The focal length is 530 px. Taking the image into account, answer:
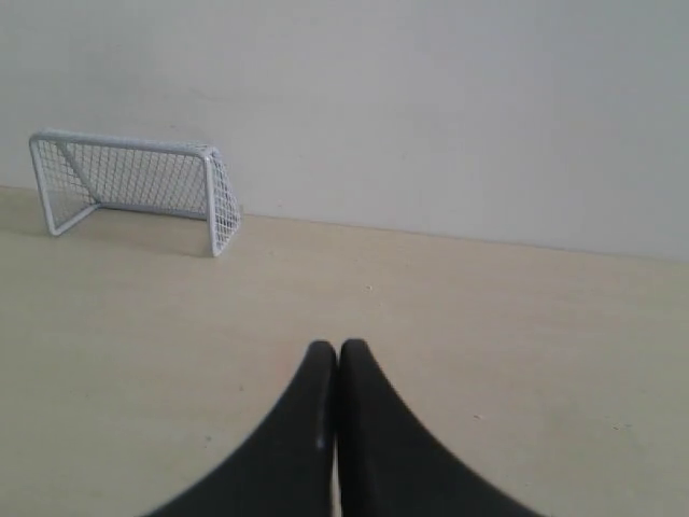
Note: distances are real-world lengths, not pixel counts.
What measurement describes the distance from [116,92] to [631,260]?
0.66m

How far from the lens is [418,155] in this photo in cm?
63.0

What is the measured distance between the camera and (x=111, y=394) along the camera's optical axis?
418 mm

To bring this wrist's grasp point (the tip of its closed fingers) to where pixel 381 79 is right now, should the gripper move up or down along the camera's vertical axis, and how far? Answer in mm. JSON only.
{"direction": "up", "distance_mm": 207}

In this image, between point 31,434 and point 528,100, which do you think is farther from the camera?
point 528,100

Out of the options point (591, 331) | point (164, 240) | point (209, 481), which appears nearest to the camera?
point (209, 481)

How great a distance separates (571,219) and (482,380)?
11.11 inches

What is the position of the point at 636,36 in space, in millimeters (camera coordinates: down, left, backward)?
(-198, -290, -529)

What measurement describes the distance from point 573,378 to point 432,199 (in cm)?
27.3

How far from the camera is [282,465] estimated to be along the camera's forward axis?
7.0 cm

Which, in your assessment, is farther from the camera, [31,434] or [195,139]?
[195,139]

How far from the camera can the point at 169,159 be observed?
25.55 inches

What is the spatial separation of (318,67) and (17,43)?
366 millimetres

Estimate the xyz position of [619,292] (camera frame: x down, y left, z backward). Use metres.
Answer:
(0.061, -0.303, -0.586)

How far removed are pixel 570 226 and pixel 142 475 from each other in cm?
52.9

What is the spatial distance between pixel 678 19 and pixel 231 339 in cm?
52.3

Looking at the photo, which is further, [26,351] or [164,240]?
[164,240]

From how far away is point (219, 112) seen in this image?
64.4 cm

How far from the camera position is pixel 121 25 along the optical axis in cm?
60.9

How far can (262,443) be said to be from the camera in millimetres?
76

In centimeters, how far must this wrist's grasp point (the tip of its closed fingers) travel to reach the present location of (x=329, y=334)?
38.1

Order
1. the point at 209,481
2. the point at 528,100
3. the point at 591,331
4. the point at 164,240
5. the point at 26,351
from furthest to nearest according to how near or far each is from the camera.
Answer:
the point at 164,240 > the point at 528,100 > the point at 591,331 > the point at 26,351 > the point at 209,481

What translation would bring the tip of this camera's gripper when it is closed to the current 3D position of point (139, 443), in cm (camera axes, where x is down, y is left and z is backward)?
(11.5, 14.4, -26.0)

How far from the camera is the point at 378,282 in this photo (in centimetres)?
58.0

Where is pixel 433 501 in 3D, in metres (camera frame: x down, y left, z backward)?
(0.030, -0.010, -0.062)

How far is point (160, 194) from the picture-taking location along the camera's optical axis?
0.68 meters

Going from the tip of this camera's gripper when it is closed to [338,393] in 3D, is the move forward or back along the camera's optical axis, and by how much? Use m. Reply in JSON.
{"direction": "back", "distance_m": 0.026}
